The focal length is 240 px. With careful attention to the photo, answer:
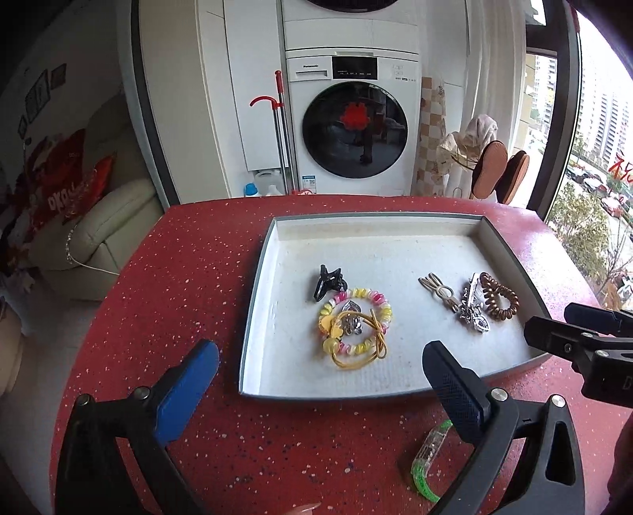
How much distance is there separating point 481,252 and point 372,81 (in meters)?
0.960

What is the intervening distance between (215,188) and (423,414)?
103.4 centimetres

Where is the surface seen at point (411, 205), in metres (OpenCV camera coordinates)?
(0.148, -0.105, 0.364)

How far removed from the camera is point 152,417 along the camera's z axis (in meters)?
0.052

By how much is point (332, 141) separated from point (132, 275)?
102.1cm

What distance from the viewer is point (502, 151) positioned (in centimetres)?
58.1

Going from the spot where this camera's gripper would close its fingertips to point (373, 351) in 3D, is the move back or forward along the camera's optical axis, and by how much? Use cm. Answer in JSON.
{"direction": "forward", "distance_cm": 6.3}

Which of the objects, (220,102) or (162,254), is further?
(220,102)

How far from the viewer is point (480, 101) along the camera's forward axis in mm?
722

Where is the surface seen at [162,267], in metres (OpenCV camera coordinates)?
(-0.224, -0.005, 0.297)

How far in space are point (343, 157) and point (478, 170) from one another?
0.630 metres

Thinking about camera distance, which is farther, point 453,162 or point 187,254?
point 453,162

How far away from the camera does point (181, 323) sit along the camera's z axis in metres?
0.230

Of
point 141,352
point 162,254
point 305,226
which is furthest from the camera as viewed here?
point 162,254

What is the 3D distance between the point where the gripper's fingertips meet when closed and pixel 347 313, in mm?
81

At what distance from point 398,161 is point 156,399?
4.184 ft

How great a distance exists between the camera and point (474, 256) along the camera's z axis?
10.60 inches

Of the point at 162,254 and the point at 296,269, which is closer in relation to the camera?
the point at 296,269

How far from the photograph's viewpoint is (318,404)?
0.170 metres

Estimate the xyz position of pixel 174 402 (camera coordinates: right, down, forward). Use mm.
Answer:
(-50, 45, 65)

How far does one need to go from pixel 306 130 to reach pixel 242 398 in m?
1.118

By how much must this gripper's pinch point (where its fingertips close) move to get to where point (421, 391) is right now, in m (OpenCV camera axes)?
(0.069, 0.045, 0.008)

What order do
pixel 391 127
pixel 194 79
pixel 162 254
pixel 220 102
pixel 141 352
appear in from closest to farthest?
1. pixel 141 352
2. pixel 162 254
3. pixel 194 79
4. pixel 220 102
5. pixel 391 127

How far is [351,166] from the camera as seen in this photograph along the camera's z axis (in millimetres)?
1118

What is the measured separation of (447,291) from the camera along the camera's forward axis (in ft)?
0.764

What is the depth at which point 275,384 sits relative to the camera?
182mm

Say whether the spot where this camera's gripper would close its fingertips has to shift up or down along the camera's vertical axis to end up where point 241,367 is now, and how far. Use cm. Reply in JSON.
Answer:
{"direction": "down", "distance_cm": 3.3}
